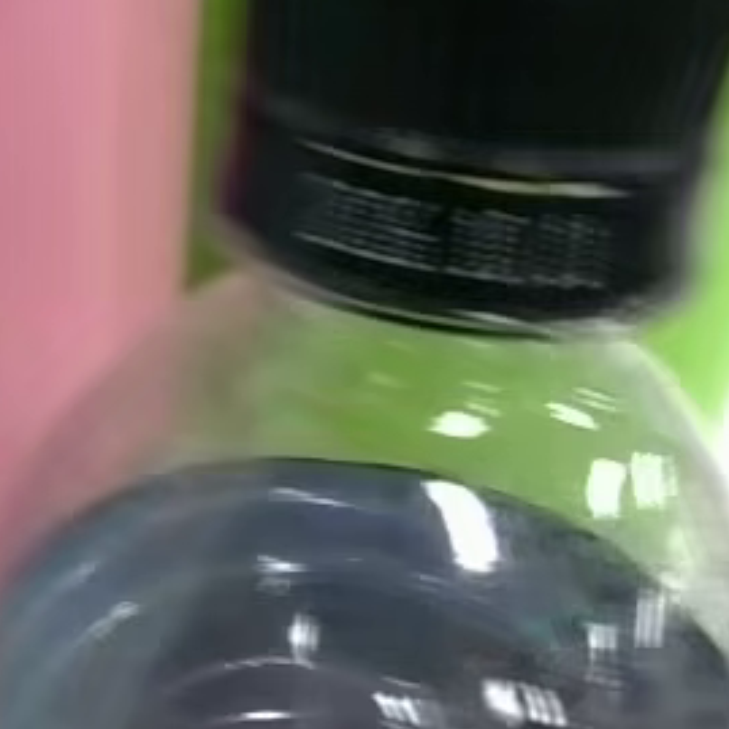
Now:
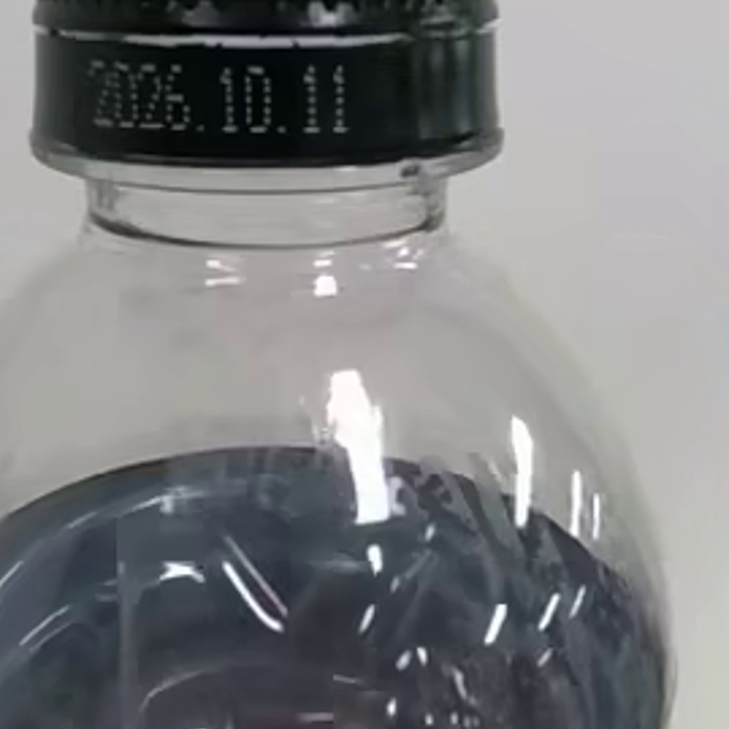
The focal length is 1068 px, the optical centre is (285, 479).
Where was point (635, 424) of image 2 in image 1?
out of view
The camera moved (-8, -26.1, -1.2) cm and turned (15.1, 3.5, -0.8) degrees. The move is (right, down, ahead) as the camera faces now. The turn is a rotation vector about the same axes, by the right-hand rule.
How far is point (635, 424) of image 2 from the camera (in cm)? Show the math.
In image 1: out of view, so can't triangulate
Depth by eye ≈ 32.3 cm
